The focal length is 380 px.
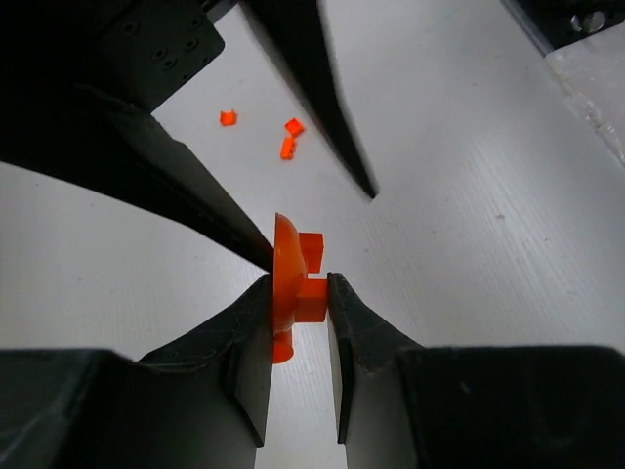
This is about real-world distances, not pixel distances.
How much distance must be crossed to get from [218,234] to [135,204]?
26 millimetres

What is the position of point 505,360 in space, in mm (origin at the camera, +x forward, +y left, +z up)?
(33, -17, -11)

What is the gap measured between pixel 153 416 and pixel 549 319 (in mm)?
337

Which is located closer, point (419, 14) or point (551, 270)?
point (551, 270)

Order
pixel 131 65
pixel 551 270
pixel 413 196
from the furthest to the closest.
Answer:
pixel 413 196, pixel 551 270, pixel 131 65

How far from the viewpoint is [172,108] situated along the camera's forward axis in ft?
1.567

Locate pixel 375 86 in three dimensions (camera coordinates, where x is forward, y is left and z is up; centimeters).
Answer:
(42.0, -6.6, 16.9)

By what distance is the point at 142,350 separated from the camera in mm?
378

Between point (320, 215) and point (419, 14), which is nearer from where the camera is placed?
point (320, 215)

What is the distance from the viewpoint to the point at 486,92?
1.268 ft

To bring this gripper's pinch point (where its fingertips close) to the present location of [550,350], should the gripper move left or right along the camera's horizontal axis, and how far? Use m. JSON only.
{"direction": "right", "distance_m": 0.027}

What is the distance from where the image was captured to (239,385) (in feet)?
0.263

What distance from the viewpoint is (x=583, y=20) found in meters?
0.378

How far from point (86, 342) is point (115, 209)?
151mm

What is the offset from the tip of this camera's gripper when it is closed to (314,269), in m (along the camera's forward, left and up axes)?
(0.010, -0.006, 0.004)

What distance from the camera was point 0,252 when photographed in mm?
463

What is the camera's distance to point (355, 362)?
6.4 cm

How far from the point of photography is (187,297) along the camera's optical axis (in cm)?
38.6

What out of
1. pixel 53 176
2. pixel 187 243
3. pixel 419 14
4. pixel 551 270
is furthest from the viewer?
pixel 419 14

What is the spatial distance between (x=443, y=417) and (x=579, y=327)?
1.116 ft

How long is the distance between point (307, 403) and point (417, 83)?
0.339 metres

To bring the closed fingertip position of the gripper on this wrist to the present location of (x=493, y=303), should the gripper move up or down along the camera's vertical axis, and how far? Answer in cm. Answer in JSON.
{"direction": "down", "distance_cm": 3.7}

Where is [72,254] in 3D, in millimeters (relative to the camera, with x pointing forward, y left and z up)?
(437, 280, -17)

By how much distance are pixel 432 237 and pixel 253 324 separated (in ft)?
0.927

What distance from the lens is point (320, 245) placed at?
15.5 centimetres

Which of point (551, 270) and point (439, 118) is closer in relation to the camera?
point (551, 270)

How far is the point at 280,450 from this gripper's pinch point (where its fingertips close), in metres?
0.235
